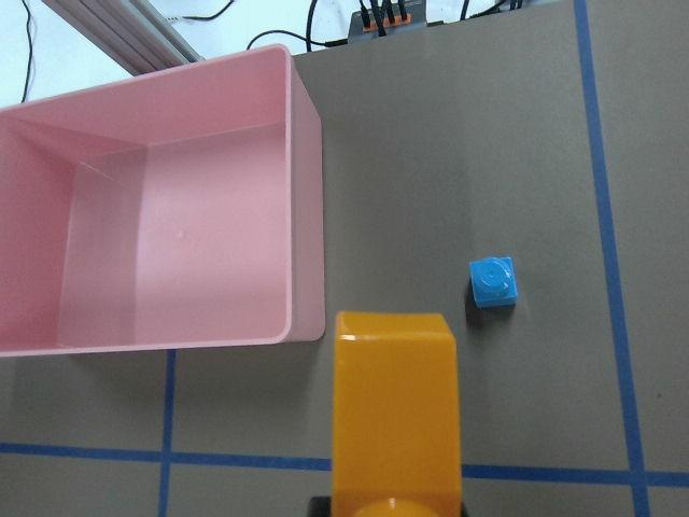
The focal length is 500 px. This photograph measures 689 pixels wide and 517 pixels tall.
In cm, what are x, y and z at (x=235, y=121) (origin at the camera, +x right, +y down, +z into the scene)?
(-11.3, -13.8, 50.7)

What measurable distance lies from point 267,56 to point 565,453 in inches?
15.49

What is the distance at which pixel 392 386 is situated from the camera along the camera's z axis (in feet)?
0.382

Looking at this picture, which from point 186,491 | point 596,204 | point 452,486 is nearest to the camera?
point 452,486

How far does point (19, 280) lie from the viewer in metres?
0.496

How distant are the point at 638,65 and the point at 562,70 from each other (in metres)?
0.060

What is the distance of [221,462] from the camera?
17.63 inches

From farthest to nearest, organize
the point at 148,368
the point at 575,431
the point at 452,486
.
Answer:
the point at 148,368 > the point at 575,431 > the point at 452,486

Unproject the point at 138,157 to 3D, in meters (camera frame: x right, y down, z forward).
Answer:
(-0.231, -0.110, 0.553)

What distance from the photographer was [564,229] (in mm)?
409

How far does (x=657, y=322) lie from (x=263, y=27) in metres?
0.594

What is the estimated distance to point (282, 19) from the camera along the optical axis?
2.230ft

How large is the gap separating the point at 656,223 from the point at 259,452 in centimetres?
38.0

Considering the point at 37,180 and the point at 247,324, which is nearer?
the point at 247,324

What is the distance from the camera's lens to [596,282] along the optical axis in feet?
1.288

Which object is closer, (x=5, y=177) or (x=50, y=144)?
(x=5, y=177)

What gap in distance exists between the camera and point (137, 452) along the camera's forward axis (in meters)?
0.474

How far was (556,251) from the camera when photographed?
407mm

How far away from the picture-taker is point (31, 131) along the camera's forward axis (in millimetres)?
517

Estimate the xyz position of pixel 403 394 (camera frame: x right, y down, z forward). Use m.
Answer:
(0.013, 0.032, 0.116)

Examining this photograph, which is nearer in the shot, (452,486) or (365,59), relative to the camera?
(452,486)

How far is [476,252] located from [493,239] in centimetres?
1.8
